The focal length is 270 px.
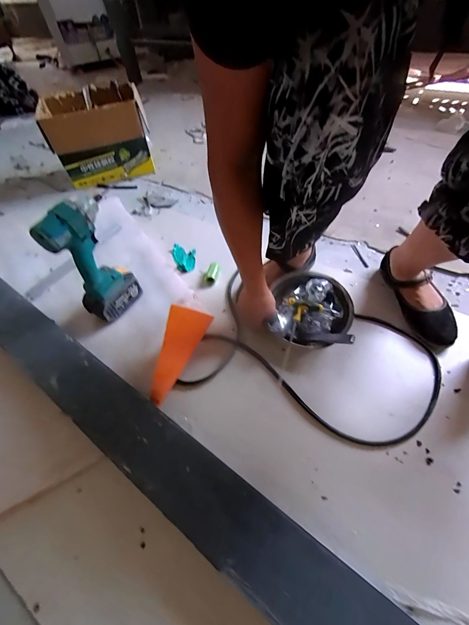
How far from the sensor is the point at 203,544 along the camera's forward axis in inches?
13.99

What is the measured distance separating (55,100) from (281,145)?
1.191 metres

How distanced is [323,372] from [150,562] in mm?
431

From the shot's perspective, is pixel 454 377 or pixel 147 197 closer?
pixel 454 377

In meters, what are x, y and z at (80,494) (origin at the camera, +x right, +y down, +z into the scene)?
(-0.252, 0.298, 0.450)

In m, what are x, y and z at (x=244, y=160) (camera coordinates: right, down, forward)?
(0.011, -0.182, 0.328)

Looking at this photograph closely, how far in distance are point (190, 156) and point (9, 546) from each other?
1319 mm

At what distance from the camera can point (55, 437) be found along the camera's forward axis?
1.667ft

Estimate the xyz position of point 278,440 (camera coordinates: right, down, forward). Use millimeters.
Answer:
(78, 227, 484)

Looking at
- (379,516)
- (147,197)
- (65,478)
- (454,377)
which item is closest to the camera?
(379,516)

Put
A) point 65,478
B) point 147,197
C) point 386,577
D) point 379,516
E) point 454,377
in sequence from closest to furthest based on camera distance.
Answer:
point 386,577, point 379,516, point 65,478, point 454,377, point 147,197

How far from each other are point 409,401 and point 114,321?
647mm

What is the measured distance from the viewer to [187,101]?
164.2 cm

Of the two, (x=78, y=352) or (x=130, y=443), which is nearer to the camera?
(x=130, y=443)

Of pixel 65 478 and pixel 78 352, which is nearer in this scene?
pixel 65 478

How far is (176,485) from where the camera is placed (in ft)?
1.293

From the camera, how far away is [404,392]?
51.4cm

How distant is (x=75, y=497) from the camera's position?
447 millimetres

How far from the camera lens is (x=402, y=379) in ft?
1.737

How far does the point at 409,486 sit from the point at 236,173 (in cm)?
52.9

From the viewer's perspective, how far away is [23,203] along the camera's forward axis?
1.051 m

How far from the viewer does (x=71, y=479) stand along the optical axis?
0.462 m

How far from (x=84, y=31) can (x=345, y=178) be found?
108.19 inches
